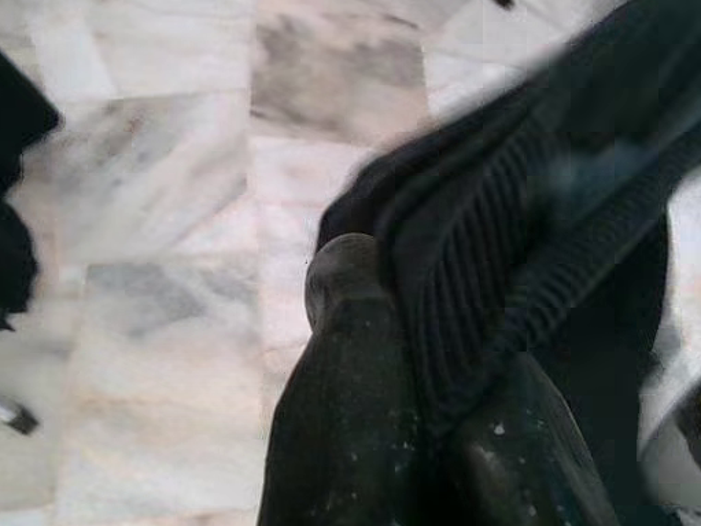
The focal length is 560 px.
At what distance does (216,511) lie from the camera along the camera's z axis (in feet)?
2.437

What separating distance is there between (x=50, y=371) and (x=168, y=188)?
1.074ft

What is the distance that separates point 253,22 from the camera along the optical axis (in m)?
1.060

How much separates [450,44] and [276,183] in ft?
1.441

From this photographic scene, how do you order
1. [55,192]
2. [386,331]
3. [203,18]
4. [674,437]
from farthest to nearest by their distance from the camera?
[203,18] → [55,192] → [674,437] → [386,331]

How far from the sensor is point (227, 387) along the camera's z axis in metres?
0.798

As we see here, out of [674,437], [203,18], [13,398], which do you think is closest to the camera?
[674,437]

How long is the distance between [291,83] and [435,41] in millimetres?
288

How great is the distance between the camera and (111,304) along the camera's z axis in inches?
33.23

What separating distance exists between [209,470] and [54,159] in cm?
58.2

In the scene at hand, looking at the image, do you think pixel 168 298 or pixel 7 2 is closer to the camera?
pixel 168 298

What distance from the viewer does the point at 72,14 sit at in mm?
1067

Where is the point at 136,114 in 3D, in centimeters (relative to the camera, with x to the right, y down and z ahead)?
(-37.9, -26.3, 97.5)

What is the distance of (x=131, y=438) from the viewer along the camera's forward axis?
772 mm

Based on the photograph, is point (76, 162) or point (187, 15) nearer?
point (76, 162)

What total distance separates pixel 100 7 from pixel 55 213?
45.8cm

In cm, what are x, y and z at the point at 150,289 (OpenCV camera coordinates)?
(-30.6, 3.9, 85.3)

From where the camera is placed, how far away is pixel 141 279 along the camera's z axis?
2.818 ft

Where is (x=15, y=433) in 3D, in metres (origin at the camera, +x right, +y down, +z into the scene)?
(-0.462, 0.234, 0.776)

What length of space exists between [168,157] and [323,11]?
0.426m

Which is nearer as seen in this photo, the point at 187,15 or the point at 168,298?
the point at 168,298

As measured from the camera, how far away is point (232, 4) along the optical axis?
1078 mm

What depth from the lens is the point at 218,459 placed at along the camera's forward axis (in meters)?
0.764
